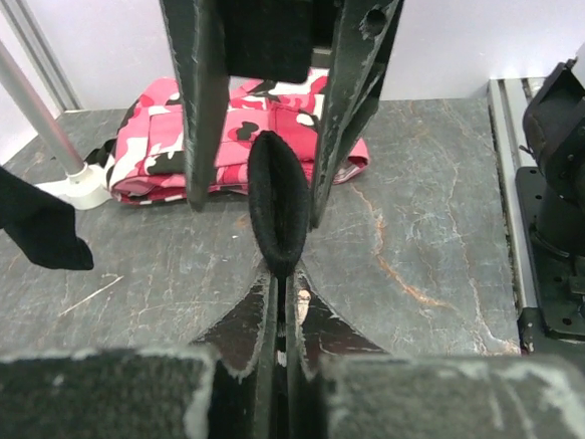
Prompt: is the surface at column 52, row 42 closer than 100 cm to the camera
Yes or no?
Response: Yes

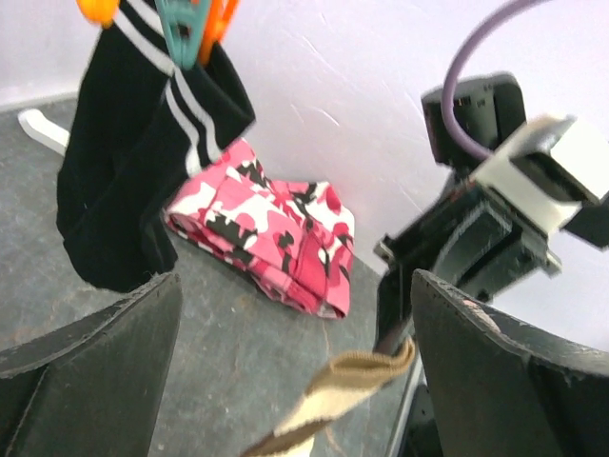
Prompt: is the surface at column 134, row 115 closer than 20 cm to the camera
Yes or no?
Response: No

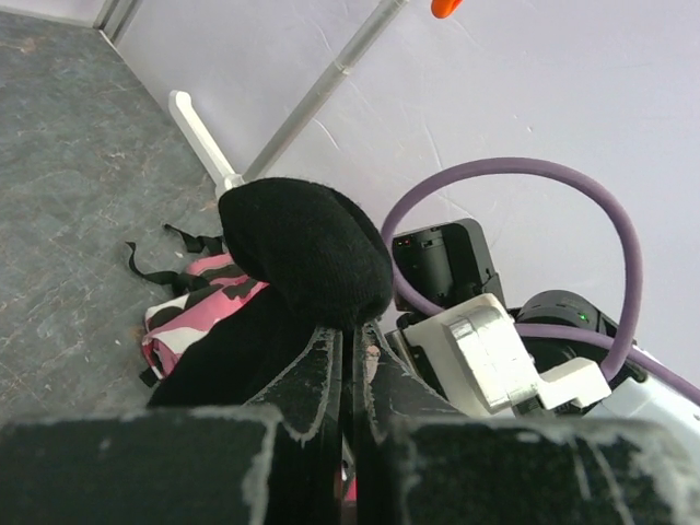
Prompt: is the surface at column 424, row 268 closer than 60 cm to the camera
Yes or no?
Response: Yes

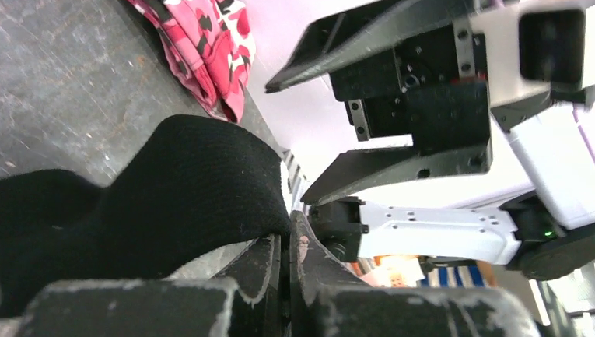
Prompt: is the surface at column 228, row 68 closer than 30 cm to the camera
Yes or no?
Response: No

